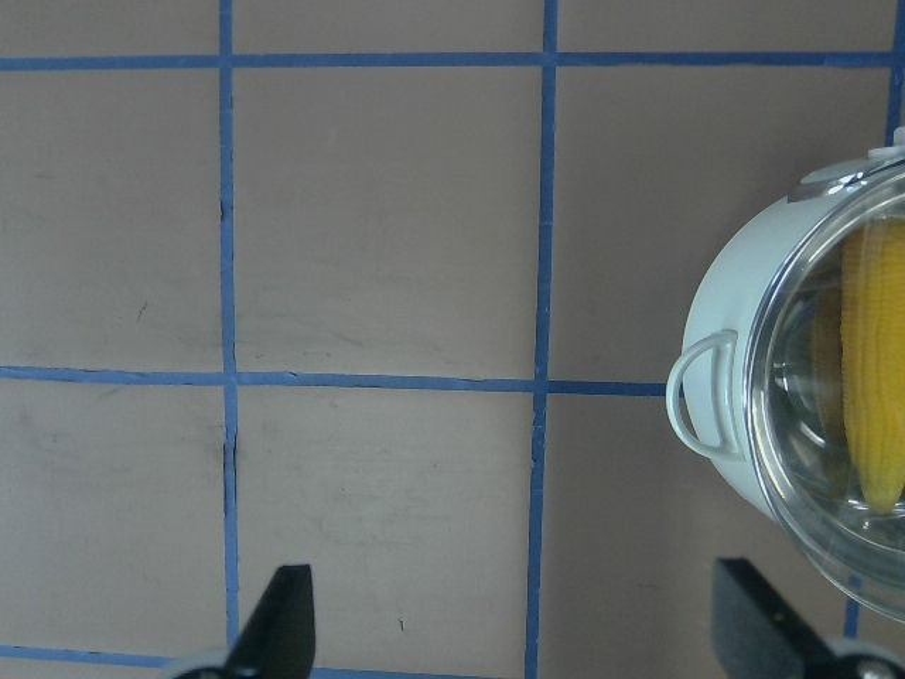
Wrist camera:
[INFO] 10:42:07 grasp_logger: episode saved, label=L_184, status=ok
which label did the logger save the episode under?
L_184
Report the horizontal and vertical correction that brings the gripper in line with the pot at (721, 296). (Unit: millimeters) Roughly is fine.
Right 150mm; up 60mm.
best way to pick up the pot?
By its side handles, keeping it level.
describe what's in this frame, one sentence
A white pot with a clear lid and yellow corn visible inside sits at the right edge of a tan surface marked with a blue grid, with dark gripper fingertips at the bottom.
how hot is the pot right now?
Can't tell its temperature from a photo.
